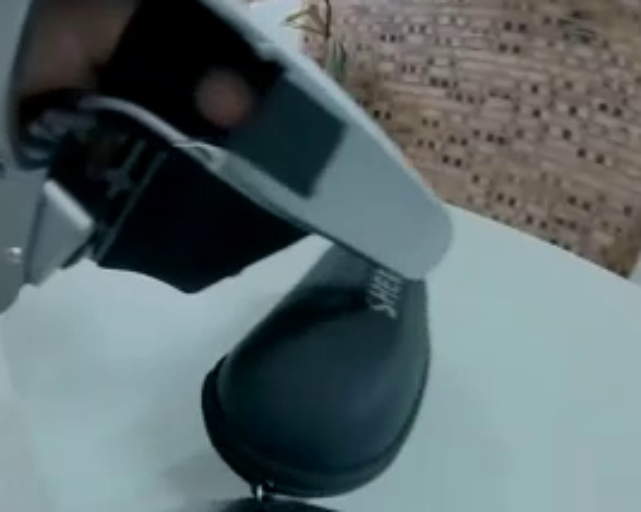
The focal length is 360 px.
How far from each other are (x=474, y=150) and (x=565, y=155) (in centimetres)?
48.7

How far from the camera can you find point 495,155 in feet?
6.43

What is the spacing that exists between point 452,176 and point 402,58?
2.552 ft

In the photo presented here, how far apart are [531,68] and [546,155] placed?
1.449 feet

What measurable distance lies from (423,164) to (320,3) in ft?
3.69

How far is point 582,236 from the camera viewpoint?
5.690 ft

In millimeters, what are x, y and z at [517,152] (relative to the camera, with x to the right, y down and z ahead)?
(1045, -566, 1881)

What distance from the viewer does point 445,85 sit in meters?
2.05

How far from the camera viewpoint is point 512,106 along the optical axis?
1.84 metres

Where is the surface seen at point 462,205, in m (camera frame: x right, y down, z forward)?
(0.834, -0.308, 2.153)

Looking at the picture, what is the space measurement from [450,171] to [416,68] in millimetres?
646

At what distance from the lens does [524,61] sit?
1744mm

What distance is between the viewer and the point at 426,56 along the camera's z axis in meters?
2.08

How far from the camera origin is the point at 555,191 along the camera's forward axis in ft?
5.87

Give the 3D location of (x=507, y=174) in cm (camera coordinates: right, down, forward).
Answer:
(101.4, -45.9, 193.8)

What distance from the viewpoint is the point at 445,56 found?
2.01 m

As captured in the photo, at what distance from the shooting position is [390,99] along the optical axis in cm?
230.1

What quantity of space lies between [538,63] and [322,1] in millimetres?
1216
